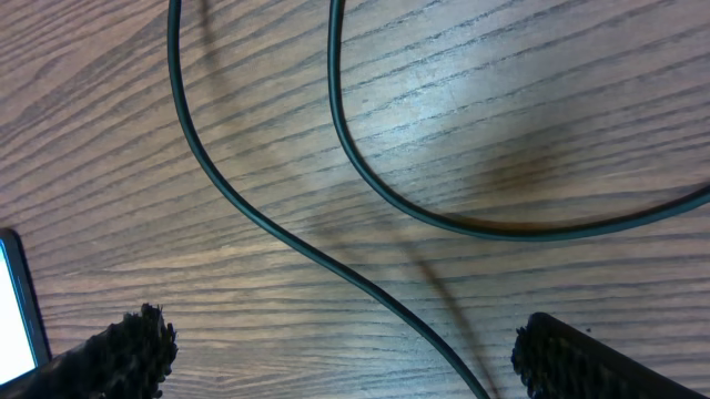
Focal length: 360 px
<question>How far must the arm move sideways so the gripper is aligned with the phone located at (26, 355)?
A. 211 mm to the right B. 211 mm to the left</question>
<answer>B. 211 mm to the left</answer>
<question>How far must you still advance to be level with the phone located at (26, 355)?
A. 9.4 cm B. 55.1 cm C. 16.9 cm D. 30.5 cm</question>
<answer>A. 9.4 cm</answer>
